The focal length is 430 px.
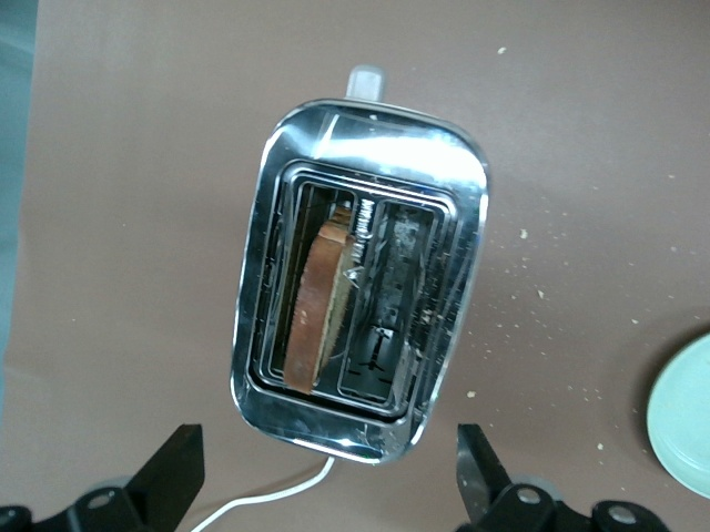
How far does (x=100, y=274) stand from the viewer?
51.6 centimetres

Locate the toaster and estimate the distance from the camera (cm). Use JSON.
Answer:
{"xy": [361, 295], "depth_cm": 29.7}

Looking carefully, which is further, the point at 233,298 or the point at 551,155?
the point at 233,298

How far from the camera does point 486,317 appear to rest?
0.461 metres

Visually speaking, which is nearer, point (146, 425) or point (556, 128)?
point (556, 128)

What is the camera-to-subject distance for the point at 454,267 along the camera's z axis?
0.273m

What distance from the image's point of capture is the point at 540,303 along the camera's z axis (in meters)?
0.449

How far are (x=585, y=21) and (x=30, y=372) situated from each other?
2.481 ft

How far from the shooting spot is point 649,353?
442mm

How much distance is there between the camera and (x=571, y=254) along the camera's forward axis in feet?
1.426

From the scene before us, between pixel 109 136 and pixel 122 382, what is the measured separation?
302 mm

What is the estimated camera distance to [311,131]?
26.6cm

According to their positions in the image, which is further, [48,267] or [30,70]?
[48,267]

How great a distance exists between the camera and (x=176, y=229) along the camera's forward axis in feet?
1.608

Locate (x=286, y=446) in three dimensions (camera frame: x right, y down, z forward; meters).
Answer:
(-0.089, 0.217, 0.529)

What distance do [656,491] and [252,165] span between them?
0.570 metres

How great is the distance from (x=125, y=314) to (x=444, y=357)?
413mm

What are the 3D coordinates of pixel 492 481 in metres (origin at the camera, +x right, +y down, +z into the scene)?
(0.036, 0.056, 0.114)
